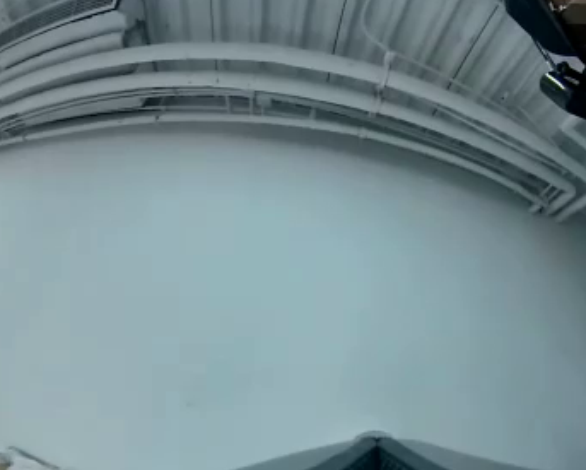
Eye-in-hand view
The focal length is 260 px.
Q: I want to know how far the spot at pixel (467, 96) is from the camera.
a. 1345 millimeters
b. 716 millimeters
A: a
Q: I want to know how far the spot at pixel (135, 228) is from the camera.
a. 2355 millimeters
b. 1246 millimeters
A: b
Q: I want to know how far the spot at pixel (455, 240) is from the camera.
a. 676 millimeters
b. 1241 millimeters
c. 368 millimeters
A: b
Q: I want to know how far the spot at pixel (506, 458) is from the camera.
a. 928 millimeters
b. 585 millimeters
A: b
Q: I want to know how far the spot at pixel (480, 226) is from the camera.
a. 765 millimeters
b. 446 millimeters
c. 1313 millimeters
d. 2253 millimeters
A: c
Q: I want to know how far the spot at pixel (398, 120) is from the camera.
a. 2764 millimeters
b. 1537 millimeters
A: b
